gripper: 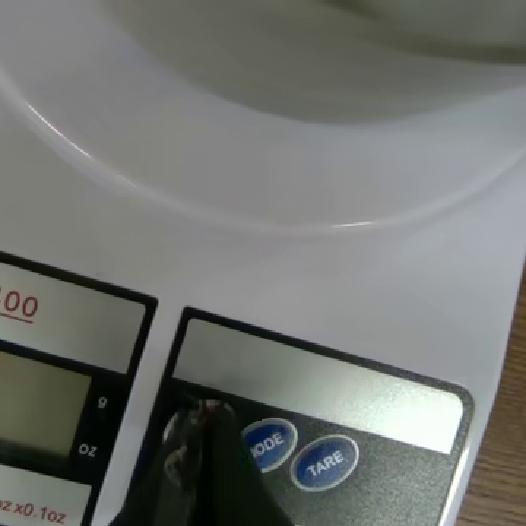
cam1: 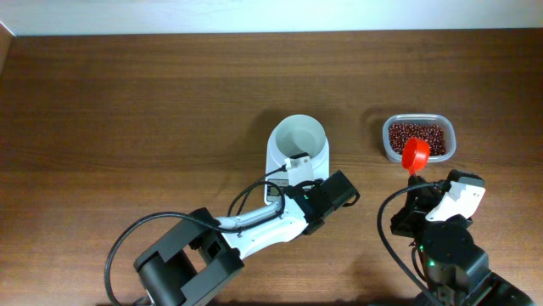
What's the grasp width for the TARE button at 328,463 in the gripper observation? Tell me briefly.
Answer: About 1.1 cm across.
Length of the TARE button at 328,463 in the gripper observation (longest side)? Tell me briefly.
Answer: close to 1.6 cm
